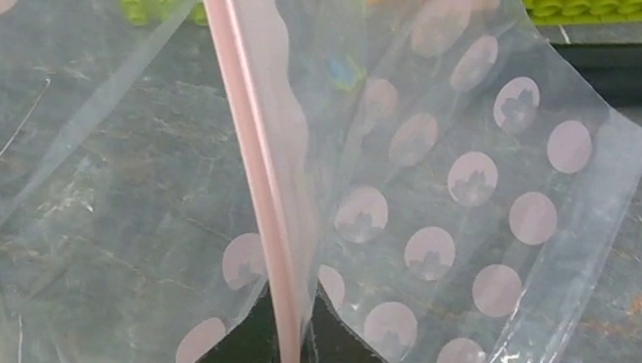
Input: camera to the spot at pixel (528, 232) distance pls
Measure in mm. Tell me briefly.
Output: Depth: 298 mm.
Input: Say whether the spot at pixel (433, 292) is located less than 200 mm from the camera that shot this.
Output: no
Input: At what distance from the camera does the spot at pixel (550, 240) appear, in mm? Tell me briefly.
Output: Around 301 mm.
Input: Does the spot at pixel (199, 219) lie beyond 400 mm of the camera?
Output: no
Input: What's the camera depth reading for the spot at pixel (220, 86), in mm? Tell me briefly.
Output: Roughly 289 mm.
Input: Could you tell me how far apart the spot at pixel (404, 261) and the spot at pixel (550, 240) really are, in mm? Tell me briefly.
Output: Somewhere around 81 mm.
